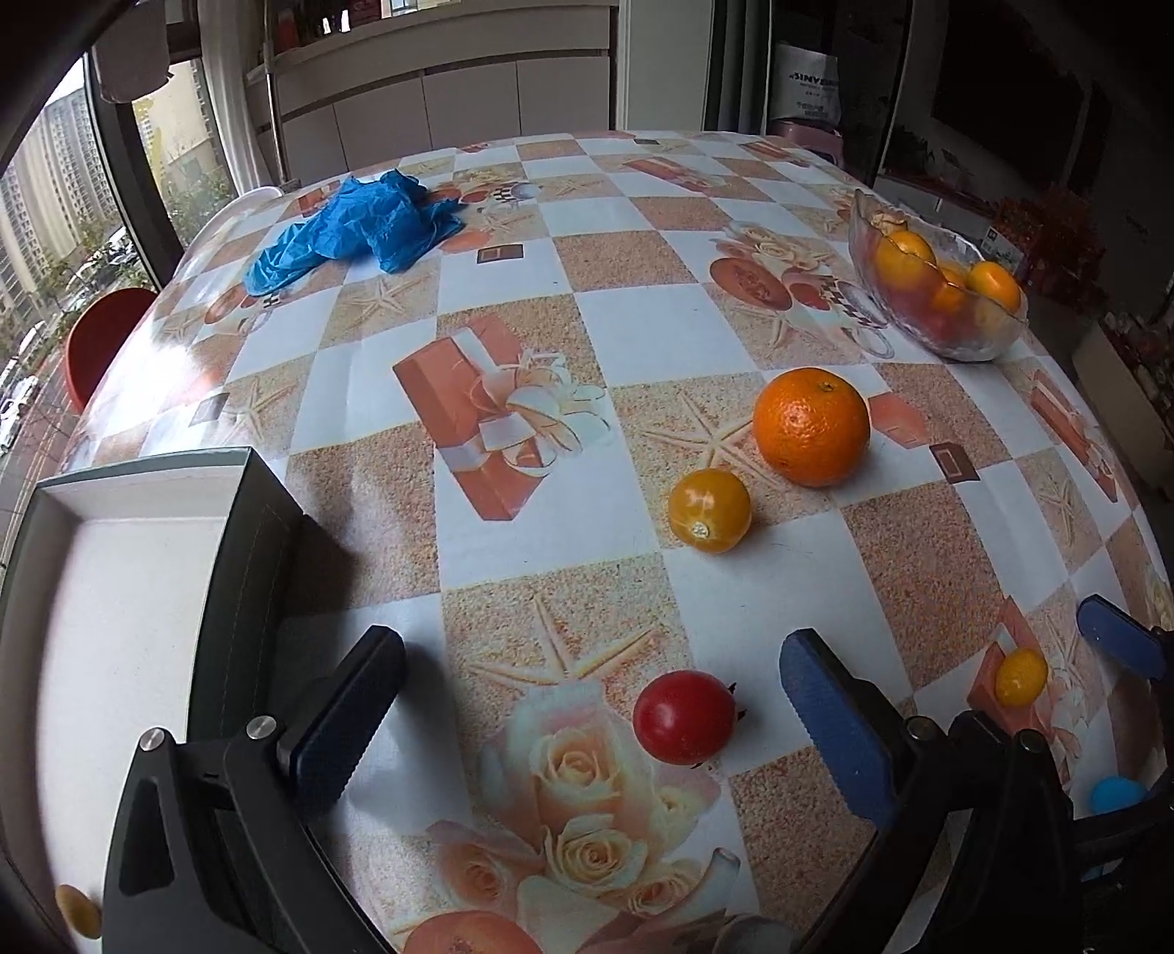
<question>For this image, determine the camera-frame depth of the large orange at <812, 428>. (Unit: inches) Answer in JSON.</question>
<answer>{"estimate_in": 5}</answer>
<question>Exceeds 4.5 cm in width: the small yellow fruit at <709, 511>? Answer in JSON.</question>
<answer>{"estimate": false}</answer>
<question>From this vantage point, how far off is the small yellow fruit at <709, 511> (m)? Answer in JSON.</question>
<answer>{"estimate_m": 0.11}</answer>
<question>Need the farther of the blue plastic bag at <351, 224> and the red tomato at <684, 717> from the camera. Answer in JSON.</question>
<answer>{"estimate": "blue plastic bag"}</answer>
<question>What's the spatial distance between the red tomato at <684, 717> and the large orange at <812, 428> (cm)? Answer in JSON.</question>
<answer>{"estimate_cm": 9}</answer>
